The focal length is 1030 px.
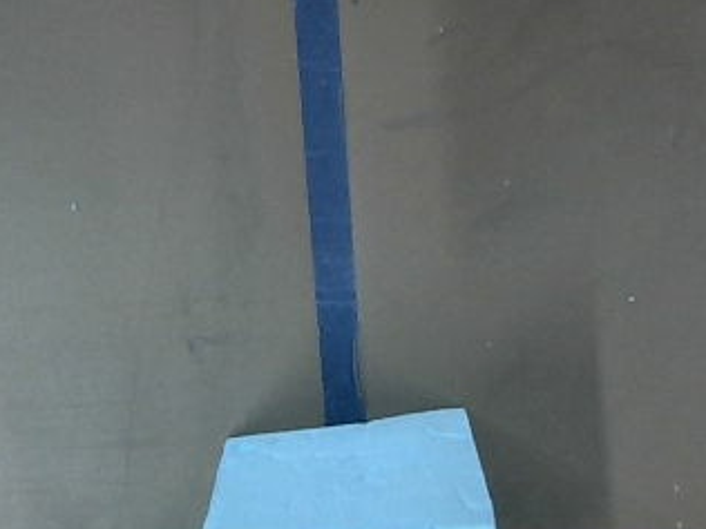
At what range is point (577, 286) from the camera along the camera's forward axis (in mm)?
248

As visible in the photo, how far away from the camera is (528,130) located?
238 millimetres

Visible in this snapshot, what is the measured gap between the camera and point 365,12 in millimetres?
231

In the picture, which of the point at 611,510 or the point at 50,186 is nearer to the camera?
the point at 50,186

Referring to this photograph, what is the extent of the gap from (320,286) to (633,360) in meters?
0.078

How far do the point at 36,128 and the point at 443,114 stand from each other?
0.310ft

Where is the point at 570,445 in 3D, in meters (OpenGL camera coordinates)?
(0.054, -0.045, -0.260)

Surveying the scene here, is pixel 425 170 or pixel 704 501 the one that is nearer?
pixel 425 170

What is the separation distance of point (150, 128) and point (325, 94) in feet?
0.135

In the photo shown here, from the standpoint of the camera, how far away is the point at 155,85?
0.773 feet

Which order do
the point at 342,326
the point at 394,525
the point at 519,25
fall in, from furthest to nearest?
the point at 342,326 → the point at 519,25 → the point at 394,525

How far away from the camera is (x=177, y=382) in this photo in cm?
25.6

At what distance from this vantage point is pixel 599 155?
0.787 ft

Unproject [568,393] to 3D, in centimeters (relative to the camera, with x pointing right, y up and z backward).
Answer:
(5.3, -3.2, -25.6)

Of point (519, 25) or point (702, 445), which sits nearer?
point (519, 25)

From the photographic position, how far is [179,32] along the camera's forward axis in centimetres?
23.3

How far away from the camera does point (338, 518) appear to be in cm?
21.3

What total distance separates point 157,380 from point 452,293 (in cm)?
7.6

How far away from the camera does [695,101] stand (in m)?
0.236

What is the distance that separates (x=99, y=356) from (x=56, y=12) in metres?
0.083

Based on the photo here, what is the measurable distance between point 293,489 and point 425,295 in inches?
2.21

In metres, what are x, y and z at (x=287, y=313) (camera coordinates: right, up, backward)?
(-0.016, -0.012, -0.251)

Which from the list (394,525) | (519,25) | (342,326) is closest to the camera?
(394,525)
